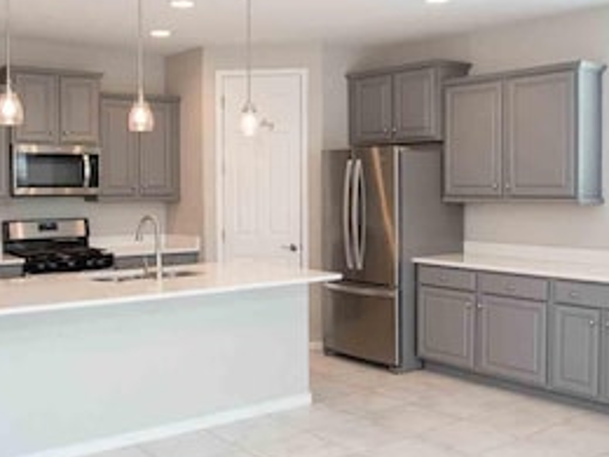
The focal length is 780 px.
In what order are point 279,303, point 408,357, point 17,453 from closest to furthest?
point 17,453 → point 279,303 → point 408,357

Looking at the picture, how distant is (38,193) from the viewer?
6.08 metres

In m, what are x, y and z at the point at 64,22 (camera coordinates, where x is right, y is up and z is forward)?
(-1.74, 1.49, 5.64)

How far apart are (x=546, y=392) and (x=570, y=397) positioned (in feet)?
0.57

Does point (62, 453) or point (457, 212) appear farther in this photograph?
point (457, 212)

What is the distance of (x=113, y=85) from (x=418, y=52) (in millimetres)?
2651

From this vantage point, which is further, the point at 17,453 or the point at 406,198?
the point at 406,198

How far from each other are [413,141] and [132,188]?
244 cm

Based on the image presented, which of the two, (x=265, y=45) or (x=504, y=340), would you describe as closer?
(x=504, y=340)

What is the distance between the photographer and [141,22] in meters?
5.66

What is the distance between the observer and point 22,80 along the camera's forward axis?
5.94 meters

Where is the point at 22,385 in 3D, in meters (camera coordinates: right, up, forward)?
(-1.43, -0.79, 3.98)

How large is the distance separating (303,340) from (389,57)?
2878 mm

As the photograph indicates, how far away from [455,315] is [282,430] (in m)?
1.67

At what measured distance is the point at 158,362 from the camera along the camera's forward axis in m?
4.42

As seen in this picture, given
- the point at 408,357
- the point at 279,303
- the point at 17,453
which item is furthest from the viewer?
the point at 408,357

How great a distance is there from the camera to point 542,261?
220 inches

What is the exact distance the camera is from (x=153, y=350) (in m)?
4.40

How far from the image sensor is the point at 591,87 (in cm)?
518

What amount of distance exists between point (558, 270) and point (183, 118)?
3.50m

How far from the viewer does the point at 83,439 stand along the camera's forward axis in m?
4.17

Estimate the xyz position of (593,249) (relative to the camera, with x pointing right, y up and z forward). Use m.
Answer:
(1.98, -0.14, 5.34)

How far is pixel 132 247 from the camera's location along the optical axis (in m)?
6.77
